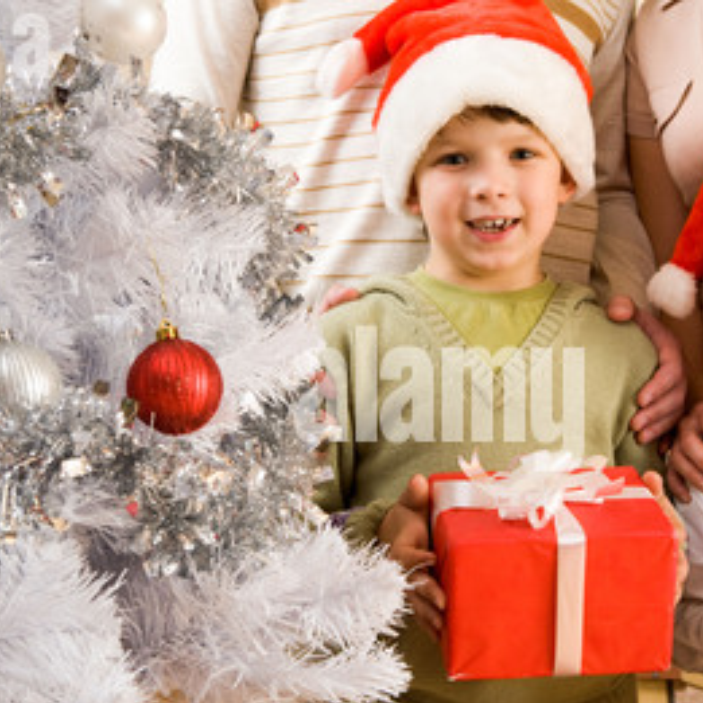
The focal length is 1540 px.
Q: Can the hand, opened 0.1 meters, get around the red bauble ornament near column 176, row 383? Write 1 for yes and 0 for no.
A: 1
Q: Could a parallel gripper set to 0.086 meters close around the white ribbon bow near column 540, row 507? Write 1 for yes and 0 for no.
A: 0
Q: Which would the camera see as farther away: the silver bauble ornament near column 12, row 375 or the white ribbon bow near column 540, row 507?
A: white ribbon bow
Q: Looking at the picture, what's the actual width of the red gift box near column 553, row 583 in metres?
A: 0.21
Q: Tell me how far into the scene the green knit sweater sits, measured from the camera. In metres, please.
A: 1.61
